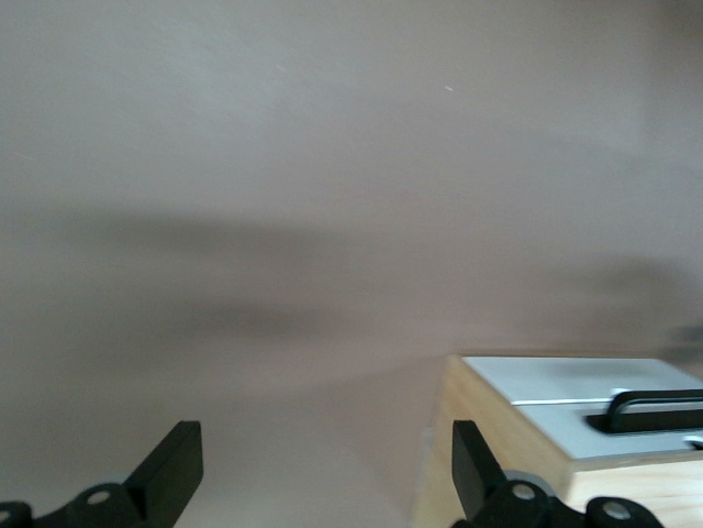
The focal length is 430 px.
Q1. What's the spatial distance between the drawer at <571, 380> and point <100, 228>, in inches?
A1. Around 20.3 in

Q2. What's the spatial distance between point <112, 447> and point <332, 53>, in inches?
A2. Around 17.0 in

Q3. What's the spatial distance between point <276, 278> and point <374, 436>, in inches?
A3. Around 9.2 in

